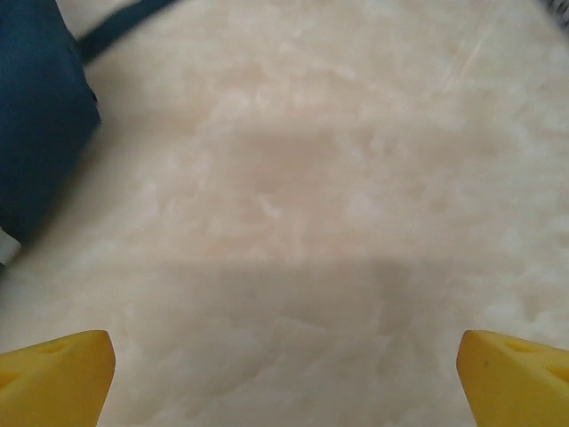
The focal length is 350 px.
Quick one: how much further out is the point at column 498, row 132 than the point at column 515, row 271?

Around 0.048 m.

Camera distance of the point at column 84, row 253?

Around 0.166 m.

Estimate the camera's range to the backpack at column 40, row 116.

Around 0.149 m.

Work out how far the point at column 118, row 257 is from the camera's viewpoint.

Around 0.166 m.

how far is the backpack at column 40, row 116 from the point at column 498, row 132 in real life

Around 0.251 m.

